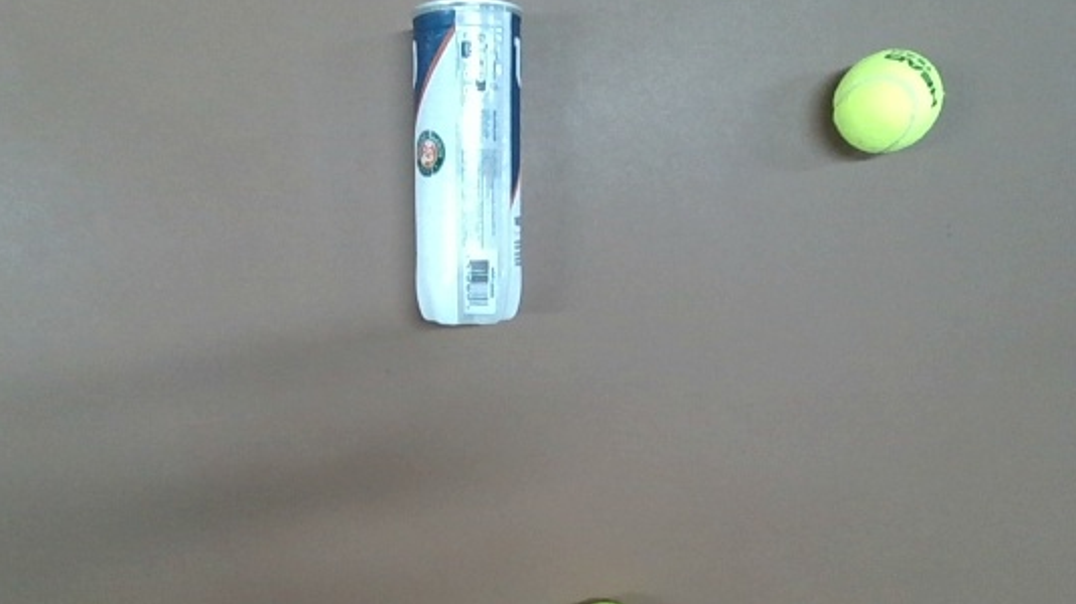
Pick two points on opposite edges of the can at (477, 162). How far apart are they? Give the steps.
Physical size ≈ 7.0 cm
Endpoints: (416, 162), (518, 162)
Size in pixels = 518 - 416 = 102 px
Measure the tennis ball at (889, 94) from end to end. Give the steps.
Physical size ≈ 6.4 cm
Endpoints: (889, 51), (889, 149)
Size in pixels = 149 - 51 = 98 px
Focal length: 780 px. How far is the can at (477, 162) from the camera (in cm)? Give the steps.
Distance from the camera = focal length · physical size / size in pixels = 780 · 7.0 / 102 = 53.5 cm
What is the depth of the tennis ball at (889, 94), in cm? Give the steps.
Distance from the camera = focal length · physical size / size in pixels = 780 · 6.4 / 98 = 50.9 cm
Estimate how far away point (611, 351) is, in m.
0.61
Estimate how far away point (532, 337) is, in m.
0.61
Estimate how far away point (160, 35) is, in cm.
55.8
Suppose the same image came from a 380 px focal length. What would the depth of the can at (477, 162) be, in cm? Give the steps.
Distance from the camera = focal length · physical size / size in pixels = 380 · 7.0 / 102 = 26.1 cm
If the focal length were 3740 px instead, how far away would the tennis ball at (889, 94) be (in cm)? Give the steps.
Distance from the camera = focal length · physical size / size in pixels = 3740 · 6.4 / 98 = 244.2 cm
